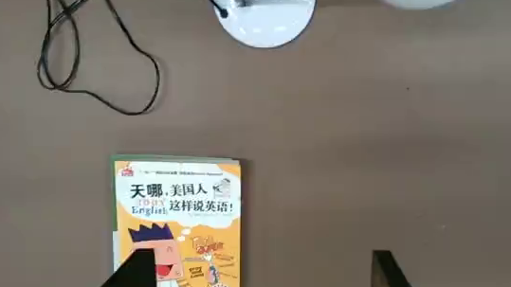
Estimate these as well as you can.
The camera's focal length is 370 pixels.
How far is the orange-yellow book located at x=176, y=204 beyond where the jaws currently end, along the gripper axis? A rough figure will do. About 35cm.
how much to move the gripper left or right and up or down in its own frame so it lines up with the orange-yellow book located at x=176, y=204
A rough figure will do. You'd move 15cm left and 9cm down.
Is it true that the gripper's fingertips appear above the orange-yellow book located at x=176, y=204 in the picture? No.
